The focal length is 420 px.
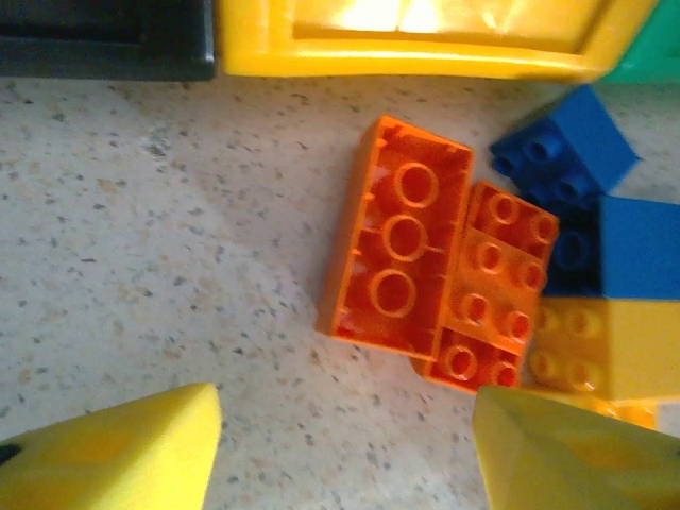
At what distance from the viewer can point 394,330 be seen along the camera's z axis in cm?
11.5

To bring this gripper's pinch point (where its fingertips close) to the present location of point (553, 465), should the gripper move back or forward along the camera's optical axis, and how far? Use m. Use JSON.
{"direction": "back", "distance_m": 0.033}

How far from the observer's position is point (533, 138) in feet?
0.42

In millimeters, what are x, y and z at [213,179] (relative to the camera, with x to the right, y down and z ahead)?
(-38, -23, 124)

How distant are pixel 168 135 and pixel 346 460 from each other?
11.3 cm

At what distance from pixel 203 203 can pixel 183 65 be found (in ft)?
0.13

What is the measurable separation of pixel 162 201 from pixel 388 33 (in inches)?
3.02

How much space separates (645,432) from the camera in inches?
2.65

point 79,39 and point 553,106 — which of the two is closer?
point 79,39

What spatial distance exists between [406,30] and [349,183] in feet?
0.15

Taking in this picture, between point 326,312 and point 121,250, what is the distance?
6.0cm

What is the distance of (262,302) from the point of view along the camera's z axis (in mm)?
125

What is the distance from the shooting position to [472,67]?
0.12 m

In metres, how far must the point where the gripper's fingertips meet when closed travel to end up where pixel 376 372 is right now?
0.04

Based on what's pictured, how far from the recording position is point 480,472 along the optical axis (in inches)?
5.59

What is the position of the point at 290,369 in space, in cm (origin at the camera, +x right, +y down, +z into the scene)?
(-1.5, 3.5, 12.6)

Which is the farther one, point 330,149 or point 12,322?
point 330,149

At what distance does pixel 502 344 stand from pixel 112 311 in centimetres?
11.3

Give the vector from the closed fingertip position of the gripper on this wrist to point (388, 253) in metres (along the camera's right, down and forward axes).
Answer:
(0.012, -0.035, 0.022)

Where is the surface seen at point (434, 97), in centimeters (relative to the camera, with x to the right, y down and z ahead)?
(3.4, -5.6, 14.8)

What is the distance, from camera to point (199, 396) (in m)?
0.08

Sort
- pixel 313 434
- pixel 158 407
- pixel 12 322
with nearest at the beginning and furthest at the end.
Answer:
pixel 158 407, pixel 12 322, pixel 313 434

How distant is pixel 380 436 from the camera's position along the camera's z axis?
13.3 centimetres

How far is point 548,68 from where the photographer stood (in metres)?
0.12

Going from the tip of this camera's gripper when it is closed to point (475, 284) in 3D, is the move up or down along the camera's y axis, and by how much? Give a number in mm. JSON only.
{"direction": "up", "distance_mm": 25}

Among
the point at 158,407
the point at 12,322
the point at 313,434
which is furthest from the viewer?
the point at 313,434

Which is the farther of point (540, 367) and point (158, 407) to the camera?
point (540, 367)
